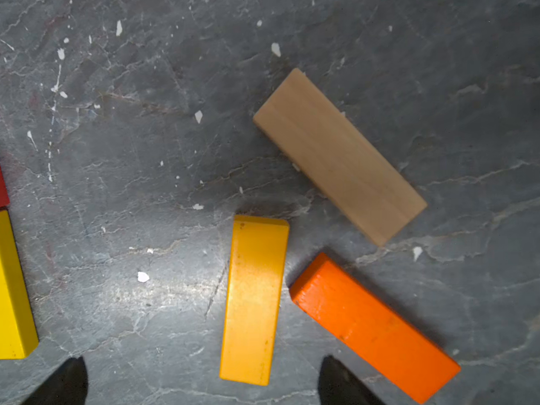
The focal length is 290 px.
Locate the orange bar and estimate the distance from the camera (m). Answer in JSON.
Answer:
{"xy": [375, 328], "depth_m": 0.169}

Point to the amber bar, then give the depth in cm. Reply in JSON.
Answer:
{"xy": [255, 301], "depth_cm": 15.8}

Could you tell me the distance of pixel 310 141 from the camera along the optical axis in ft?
0.49

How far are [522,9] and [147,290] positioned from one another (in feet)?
0.77

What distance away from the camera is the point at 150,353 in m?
0.18

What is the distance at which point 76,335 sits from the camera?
171 millimetres

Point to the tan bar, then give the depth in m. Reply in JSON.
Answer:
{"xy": [340, 158], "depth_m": 0.152}

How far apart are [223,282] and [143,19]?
0.476 feet

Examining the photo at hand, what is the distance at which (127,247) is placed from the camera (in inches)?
6.46

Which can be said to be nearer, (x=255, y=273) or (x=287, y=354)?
(x=255, y=273)

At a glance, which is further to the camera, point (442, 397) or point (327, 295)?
point (442, 397)

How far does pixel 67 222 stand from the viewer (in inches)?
6.23

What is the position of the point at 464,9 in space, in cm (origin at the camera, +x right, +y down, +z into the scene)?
(8.9, -8.5, 15.9)

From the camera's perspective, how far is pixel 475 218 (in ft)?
0.58

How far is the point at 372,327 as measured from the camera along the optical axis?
169mm

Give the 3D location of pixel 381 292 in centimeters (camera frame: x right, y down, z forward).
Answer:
(6.1, 4.8, 18.1)

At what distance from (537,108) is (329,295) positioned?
13.0cm

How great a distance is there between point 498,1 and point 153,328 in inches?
9.55

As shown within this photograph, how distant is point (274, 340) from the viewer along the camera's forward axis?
0.539 ft

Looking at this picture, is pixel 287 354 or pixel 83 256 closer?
pixel 83 256
